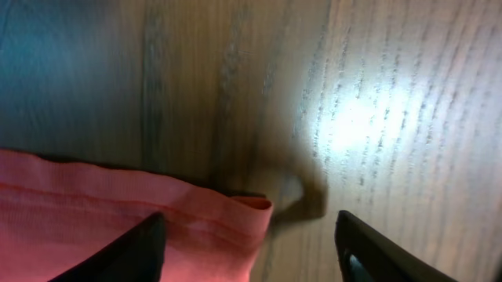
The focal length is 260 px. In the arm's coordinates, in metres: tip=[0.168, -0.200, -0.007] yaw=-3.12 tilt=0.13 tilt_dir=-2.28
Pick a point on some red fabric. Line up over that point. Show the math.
Red fabric: pixel (72, 204)
Going straight down, the gripper lands at: (248, 233)
Gap right in the picture: about -0.062 m
Gap up in the picture: about 0.012 m
Picture right, in the arm's axes = (cos(yaw), sin(yaw)) = (cos(-3.12), sin(-3.12)) = (-1.000, -0.022)
Picture up, in the arm's axes = (-sin(yaw), cos(yaw)) = (0.022, -1.000)
Move = gap right * picture right + gap up * picture up = -0.062 * (-1.000, -0.022) + 0.012 * (0.022, -1.000) = (0.062, -0.011) m
New position = tip + move = (0.168, -0.200) + (0.062, -0.011) = (0.230, -0.211) m
Length of the move = sqrt(0.062^2 + (-0.011)^2) = 0.063 m
Lined up before the move (within 0.02 m)? 0.063 >= 0.02, so no
